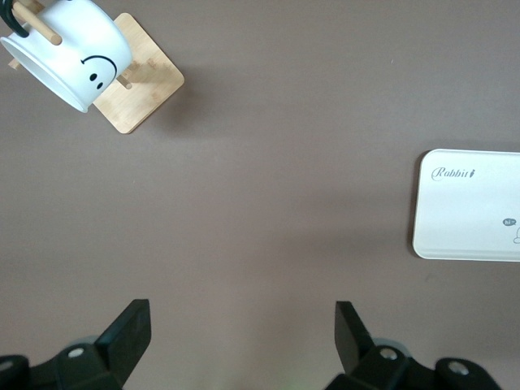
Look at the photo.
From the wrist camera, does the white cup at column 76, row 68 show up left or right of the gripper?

left

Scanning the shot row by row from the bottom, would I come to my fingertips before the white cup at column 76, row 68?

yes

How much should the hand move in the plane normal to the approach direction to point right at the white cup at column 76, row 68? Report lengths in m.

0.177 m to the left, 0.179 m up

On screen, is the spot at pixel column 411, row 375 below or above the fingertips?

below

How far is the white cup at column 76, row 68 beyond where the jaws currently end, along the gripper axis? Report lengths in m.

0.165 m

